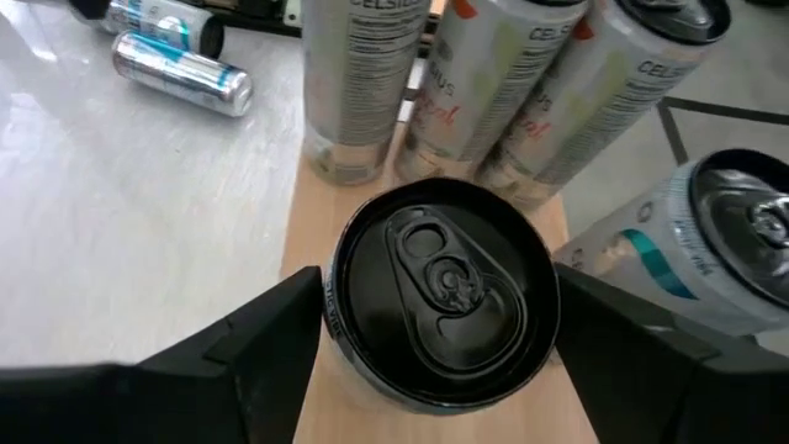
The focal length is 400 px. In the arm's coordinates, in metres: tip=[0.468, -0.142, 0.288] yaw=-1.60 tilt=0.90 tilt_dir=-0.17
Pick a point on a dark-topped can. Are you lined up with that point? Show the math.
Dark-topped can: pixel (440, 290)
Going straight down, the gripper lands at: (429, 288)
Offset right in the image ~ 0.001 m
Offset up in the image ~ -0.003 m
Image right, in the arm's axes = (cos(yaw), sin(yaw)) = (cos(-1.60), sin(-1.60)) = (-0.029, -1.000)
Image up, in the arm's axes = (-sin(yaw), cos(yaw)) = (1.000, -0.029)
Move = offset right * image right + offset up * image up = 0.001 * (-0.029, -1.000) + (-0.003) * (1.000, -0.029) = (-0.003, -0.001) m
Goal = tip + move = (0.468, -0.142) + (-0.003, -0.001) = (0.465, -0.143) m
Length of the move = sqrt((-0.003)**2 + (-0.001)**2) = 0.003 m
Lined up (within 0.02 m)? 0.003 < 0.02, so yes
